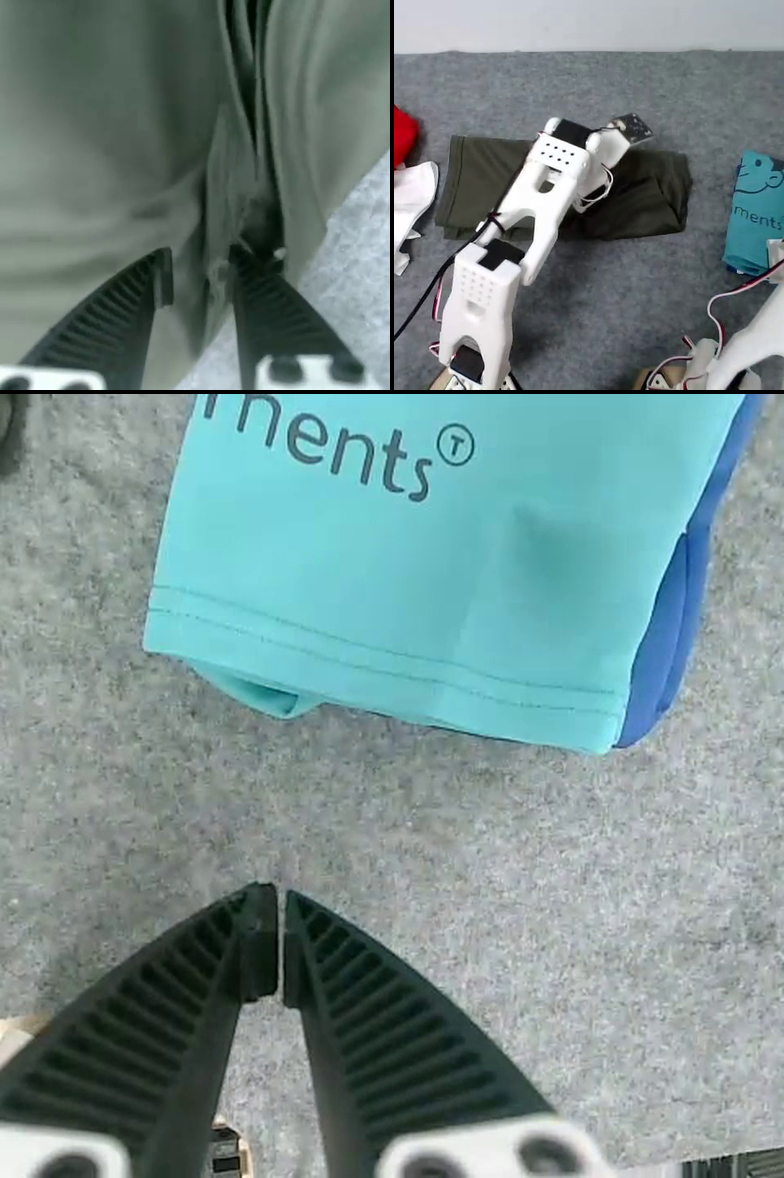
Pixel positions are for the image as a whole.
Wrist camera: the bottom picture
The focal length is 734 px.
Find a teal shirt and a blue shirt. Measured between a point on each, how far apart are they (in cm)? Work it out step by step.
Teal shirt: pixel (444, 575), depth ≈ 21.2 cm
Blue shirt: pixel (673, 639), depth ≈ 23.1 cm
Gap in the image plane ≈ 7.6 cm
Depth gap = 23.1 − 21.2 = 1.9 cm
Distance = √(gap in the image plane² + depth gap²) = √(7.6² + 1.9²) = 7.8 cm
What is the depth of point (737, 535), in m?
0.26
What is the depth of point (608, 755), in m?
0.27
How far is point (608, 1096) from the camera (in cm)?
30.3
